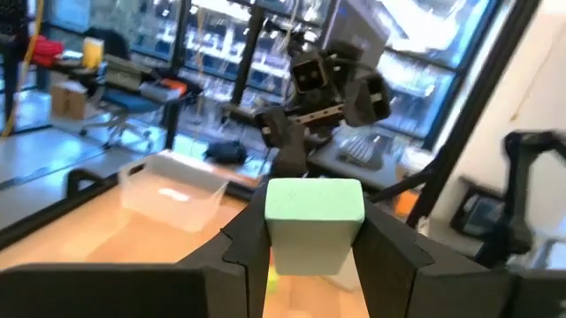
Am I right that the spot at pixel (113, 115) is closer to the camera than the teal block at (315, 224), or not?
No
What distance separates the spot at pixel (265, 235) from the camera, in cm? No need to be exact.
8 cm
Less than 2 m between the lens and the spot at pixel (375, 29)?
Yes
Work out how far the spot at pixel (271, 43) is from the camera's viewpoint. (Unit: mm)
3232 mm
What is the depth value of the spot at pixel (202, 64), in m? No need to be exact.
3.44 m
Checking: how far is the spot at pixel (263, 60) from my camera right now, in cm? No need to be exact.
330 cm
